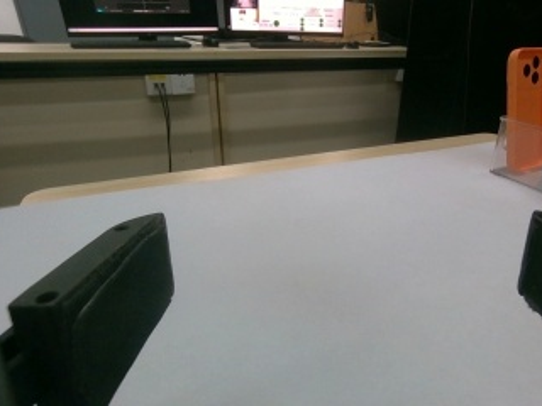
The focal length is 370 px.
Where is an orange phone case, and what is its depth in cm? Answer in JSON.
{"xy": [529, 60], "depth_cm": 45.5}
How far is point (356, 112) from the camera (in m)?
1.801
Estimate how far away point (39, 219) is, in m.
0.347
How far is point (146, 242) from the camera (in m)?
0.080
